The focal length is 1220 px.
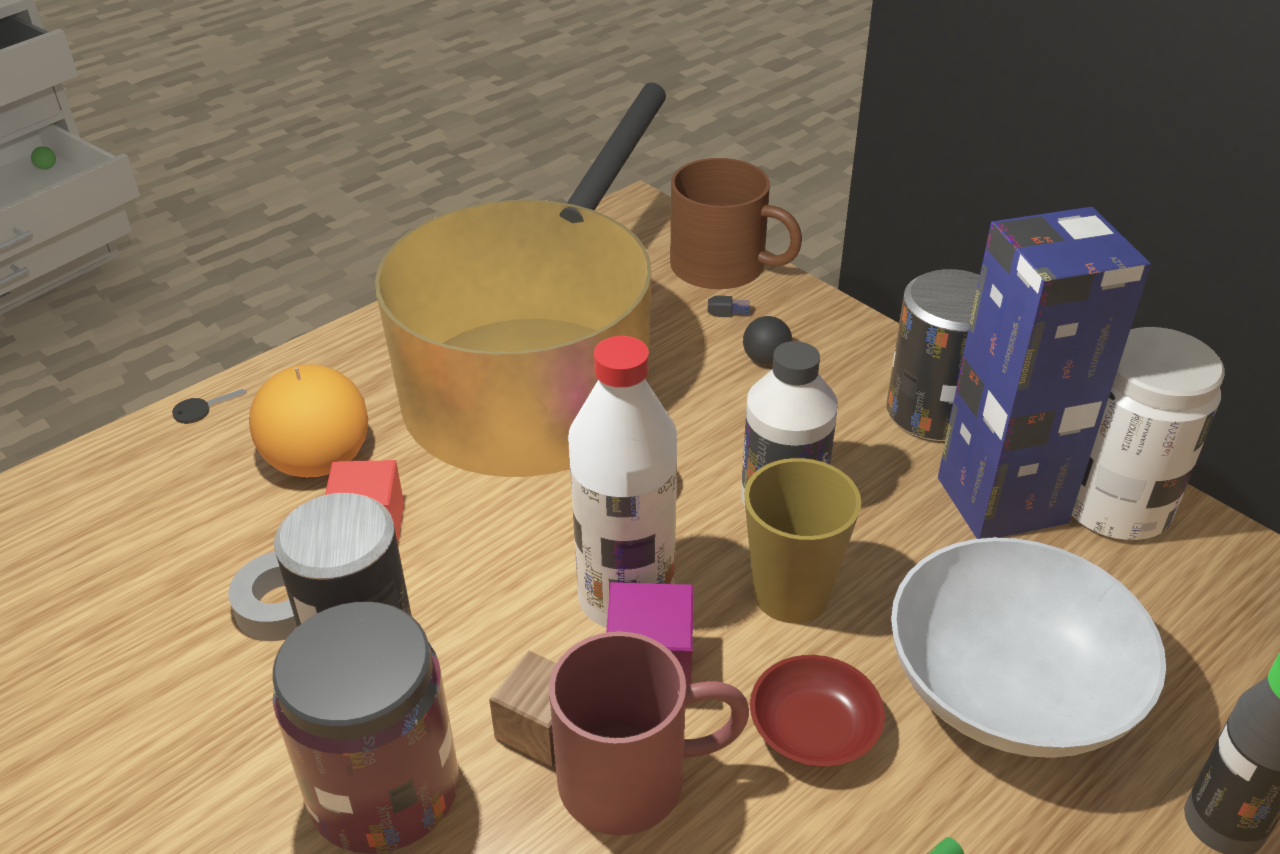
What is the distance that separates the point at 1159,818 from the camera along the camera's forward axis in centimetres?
67.9

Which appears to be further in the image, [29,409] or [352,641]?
[29,409]

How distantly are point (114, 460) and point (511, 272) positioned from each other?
1.103ft

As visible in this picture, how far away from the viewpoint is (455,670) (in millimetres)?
759

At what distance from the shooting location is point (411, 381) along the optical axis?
870mm

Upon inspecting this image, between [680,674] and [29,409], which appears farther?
[29,409]

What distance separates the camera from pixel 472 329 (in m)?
1.022

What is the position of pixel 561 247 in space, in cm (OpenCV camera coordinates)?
(-6.3, -14.4, 98.3)

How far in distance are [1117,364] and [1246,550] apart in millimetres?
184

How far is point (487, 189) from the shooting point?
2.526 meters

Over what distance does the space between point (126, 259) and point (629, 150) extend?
1646 mm

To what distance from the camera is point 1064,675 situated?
2.455 ft

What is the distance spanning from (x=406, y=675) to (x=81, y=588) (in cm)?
32.6

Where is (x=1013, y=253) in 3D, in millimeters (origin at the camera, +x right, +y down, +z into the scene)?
(222, -103, 726)

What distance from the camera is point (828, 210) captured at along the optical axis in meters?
2.454

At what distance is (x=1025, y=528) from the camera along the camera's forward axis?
84.2cm

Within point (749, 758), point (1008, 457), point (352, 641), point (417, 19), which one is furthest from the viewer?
point (417, 19)
